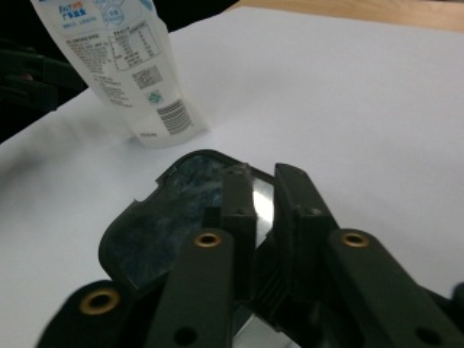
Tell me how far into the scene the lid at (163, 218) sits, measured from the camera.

14.1 cm

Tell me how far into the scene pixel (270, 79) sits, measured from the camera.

33.7 cm

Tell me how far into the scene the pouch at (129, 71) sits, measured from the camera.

24.4 cm

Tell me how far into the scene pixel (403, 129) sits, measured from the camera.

23.5 cm

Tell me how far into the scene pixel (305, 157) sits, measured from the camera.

24.9 cm

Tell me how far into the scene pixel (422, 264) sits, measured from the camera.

17.0 cm

